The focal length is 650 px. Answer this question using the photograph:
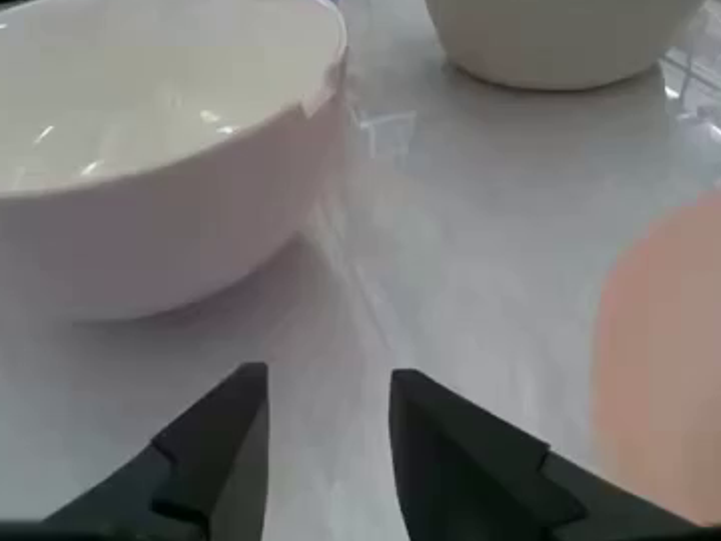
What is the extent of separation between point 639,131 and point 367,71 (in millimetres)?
170

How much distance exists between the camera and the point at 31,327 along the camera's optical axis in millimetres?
264

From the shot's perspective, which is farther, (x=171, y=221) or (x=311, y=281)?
(x=311, y=281)

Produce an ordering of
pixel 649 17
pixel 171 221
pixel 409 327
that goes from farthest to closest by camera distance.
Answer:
pixel 649 17, pixel 409 327, pixel 171 221

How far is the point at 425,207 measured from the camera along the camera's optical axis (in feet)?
1.03

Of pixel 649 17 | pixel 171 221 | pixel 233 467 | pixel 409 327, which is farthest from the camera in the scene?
pixel 649 17

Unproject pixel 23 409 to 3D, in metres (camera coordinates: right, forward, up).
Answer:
(-0.129, 0.231, -0.053)

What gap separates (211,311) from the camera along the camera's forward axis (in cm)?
26.7

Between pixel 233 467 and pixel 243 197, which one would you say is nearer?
pixel 233 467

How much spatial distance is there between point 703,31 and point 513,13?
15.4cm

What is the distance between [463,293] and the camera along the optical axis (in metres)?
0.27

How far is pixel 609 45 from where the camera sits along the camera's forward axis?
363 mm

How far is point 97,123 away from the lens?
29.1 cm

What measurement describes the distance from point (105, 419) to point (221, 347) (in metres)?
0.05

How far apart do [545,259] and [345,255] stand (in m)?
0.08

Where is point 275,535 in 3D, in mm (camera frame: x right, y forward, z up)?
(-26, 193, -80)

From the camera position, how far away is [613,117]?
0.36m

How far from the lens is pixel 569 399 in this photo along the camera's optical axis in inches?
8.87

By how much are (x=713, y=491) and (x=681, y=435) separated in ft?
0.06

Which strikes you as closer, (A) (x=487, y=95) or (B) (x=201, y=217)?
(B) (x=201, y=217)

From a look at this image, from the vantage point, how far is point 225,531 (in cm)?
6.2

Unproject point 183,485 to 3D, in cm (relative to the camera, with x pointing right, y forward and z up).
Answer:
(-1.8, 6.2, -2.1)

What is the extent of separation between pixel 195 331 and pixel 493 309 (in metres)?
0.12
